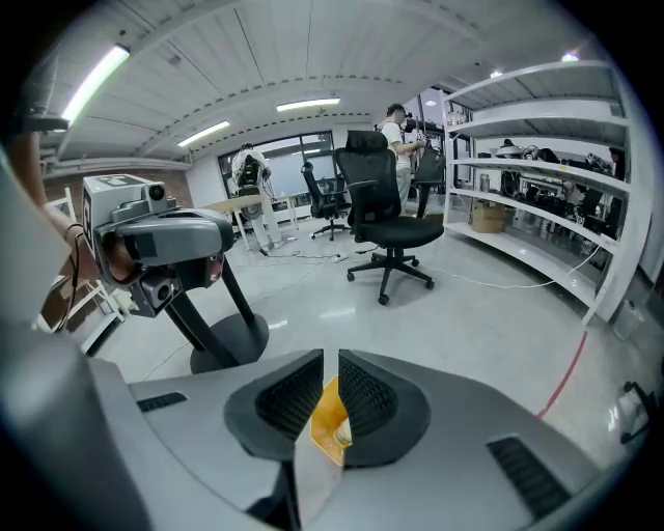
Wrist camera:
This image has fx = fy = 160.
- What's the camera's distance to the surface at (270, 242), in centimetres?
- The surface at (270, 242) sits about 238.4 cm away.
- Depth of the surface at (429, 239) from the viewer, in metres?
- 0.845 m or so.
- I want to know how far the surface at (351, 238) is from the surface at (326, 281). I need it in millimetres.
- My estimate is 1145 mm.
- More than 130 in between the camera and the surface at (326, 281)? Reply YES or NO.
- NO
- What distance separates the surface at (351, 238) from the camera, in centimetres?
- About 229.9 cm.
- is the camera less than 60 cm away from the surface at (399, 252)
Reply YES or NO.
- NO
